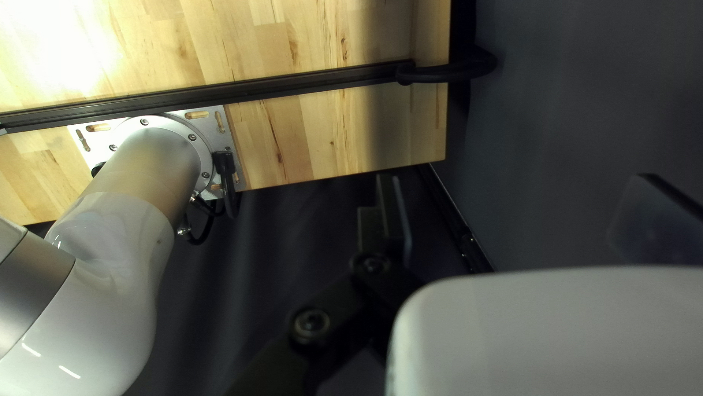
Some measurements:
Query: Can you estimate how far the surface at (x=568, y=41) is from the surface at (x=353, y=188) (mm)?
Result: It's about 521 millimeters.
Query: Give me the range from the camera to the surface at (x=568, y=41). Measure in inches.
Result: About 14.6 inches from the camera.
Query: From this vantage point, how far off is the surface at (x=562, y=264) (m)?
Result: I'd say 0.440 meters.
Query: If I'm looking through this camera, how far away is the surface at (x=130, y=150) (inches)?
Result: Close to 16.2 inches.
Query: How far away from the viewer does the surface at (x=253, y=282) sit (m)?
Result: Approximately 0.686 meters.
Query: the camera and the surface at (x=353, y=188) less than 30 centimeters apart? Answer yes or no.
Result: No
